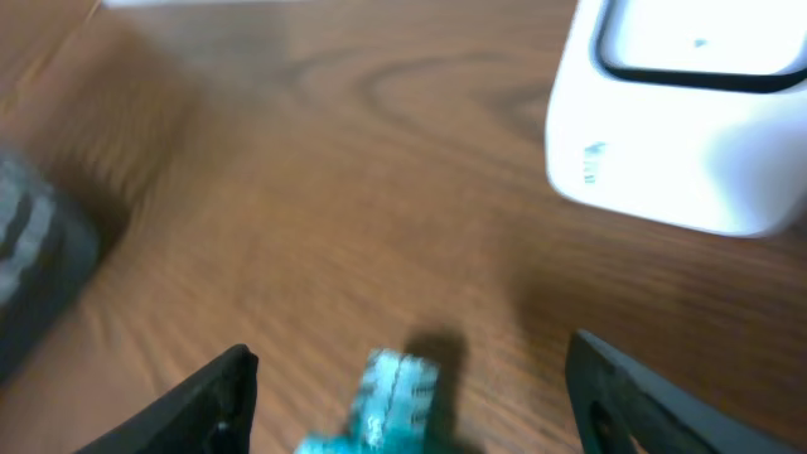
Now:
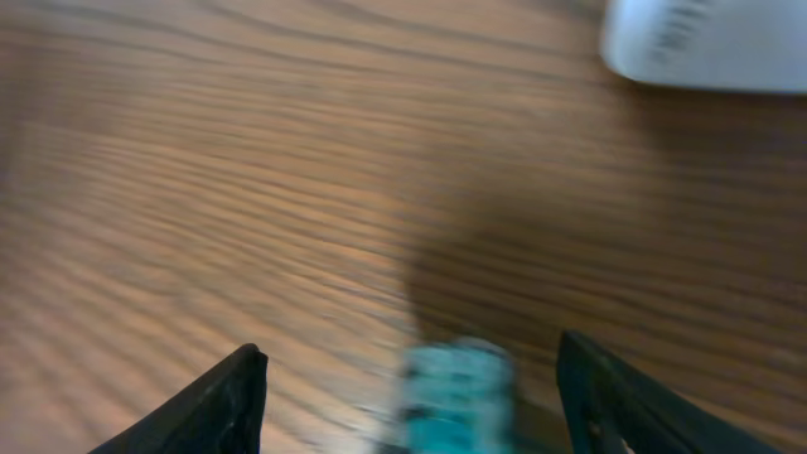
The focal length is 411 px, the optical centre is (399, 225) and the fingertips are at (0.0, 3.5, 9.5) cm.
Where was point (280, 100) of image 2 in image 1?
[340, 171]
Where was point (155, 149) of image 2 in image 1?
[252, 193]
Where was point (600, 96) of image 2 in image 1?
[551, 206]
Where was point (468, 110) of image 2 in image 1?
[461, 201]
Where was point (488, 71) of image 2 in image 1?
[480, 176]
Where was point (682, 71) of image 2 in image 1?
[595, 196]
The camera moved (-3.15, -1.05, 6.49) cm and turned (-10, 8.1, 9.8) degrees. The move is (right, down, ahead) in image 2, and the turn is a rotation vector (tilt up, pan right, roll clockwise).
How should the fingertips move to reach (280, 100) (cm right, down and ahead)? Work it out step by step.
Match in image 1: (340, 171)
Lens distortion: small
Without the rotation = (340, 171) rotated by (10, -8.1, -9.8) degrees = (260, 110)
Parallax in x = 260 - 280 = -20 px
Pixels from centre = 260 - 399 = -139 px
Depth = (focal length · move right - pixels from centre · move ahead) / parallax = (411 · (-3.15) - (-139) · 6.49) / (-20) = (-1294.65 - (-902.11)) / (-20) = -392.54 / (-20) = 19.6 cm
Right of the camera = (x - centre x) · depth / focal length = (280 - 399) · 19.6 / 411 = -5.7 cm
Down from the camera = (y - centre y) · depth / focal length = (100 - 225) · 19.6 / 411 = -6.0 cm
Offset = (right, down, depth) - fingertips = (-5.7, -6.0, 19.6) - (0.0, 3.5, 9.5) = (-5.7, -9.5, 10.1) cm
Between the fingers? no
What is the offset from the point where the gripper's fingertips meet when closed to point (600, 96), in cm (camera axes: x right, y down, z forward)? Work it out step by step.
Match in image 1: (551, 206)
Lens distortion: small
Without the rotation = (551, 206) rotated by (10, -8.1, -9.8) degrees = (480, 115)
Parallax in x = 480 - 600 = -120 px
Pixels from centre = 480 - 399 = 81 px
Depth = (focal length · move right - pixels from centre · move ahead) / parallax = (411 · (-3.15) - 81 · 6.49) / (-120) = (-1294.65 - 525.69) / (-120) = -1820.34 / (-120) = 15.2 cm
Right of the camera = (x - centre x) · depth / focal length = (600 - 399) · 15.2 / 411 = 7.4 cm
Down from the camera = (y - centre y) · depth / focal length = (96 - 225) · 15.2 / 411 = -4.8 cm
Offset = (right, down, depth) - fingertips = (7.4, -4.8, 15.2) - (0.0, 3.5, 9.5) = (7.4, -8.3, 5.7) cm
Between the fingers? no
